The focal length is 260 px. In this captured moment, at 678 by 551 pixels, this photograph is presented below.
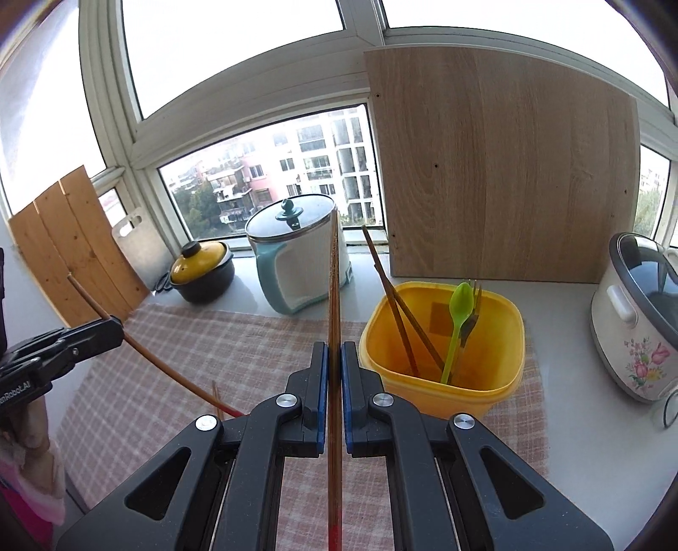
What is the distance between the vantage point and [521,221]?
35.3 centimetres

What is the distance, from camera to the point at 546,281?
387 mm

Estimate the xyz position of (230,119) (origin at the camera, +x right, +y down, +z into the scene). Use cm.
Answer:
(-21.2, -33.2, 42.8)

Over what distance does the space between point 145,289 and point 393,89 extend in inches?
31.38

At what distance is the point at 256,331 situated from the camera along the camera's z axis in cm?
44.7

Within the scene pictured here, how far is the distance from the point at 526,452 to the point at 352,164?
0.59m

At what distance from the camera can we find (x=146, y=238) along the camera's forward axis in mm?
631

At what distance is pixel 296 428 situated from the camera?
2.74 inches

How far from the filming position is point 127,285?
57.4 cm

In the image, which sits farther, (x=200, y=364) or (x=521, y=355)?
(x=200, y=364)

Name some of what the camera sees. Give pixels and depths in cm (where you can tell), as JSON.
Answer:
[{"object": "wooden board", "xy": [500, 169], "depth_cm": 32.3}, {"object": "yellow tub", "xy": [440, 391], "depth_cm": 16.8}, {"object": "green spoon", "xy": [459, 305], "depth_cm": 23.6}, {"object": "flowered rice cooker", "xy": [636, 321]}]

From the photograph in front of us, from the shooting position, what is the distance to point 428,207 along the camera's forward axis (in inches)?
15.75

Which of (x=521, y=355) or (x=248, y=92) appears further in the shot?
(x=248, y=92)

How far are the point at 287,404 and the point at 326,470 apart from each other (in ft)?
0.82

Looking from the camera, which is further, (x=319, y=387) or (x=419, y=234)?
(x=419, y=234)

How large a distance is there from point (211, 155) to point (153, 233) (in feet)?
1.03

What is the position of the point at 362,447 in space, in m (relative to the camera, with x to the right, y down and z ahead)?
(0.008, 0.049, 0.066)

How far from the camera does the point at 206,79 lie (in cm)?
37.9
